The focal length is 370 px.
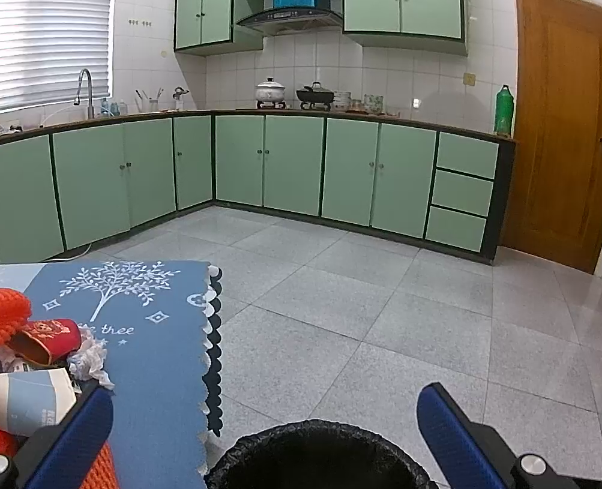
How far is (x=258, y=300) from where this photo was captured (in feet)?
4.986

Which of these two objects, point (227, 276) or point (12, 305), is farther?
point (227, 276)

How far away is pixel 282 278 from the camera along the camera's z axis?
1724mm

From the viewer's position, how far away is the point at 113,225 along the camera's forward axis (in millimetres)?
2037

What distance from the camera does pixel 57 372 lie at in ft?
0.892

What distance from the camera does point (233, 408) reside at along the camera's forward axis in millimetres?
941

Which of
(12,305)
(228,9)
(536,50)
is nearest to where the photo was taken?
(12,305)

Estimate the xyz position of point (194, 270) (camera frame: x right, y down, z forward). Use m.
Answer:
(-0.176, 0.042, 0.590)

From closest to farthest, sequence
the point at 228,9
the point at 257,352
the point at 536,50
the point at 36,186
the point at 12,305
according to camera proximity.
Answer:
1. the point at 12,305
2. the point at 257,352
3. the point at 36,186
4. the point at 536,50
5. the point at 228,9

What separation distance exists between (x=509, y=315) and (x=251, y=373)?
3.979 ft

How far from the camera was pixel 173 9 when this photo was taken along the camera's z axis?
2.583 meters

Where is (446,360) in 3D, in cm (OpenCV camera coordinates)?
(52.6, 39.7, 118.7)

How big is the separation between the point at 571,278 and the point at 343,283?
165.9 centimetres

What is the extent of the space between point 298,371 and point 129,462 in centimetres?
90.7

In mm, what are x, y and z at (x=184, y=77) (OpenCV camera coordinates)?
(-988, -1509, 2915)

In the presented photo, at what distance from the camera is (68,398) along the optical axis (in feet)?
0.810

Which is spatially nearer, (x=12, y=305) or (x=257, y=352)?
(x=12, y=305)

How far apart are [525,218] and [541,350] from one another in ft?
4.476

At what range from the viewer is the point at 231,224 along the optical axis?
8.016ft

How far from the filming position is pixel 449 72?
89.28 inches

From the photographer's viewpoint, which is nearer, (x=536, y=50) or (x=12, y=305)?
(x=12, y=305)

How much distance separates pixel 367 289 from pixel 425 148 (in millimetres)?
968

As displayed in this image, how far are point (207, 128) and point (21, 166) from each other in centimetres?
147.7
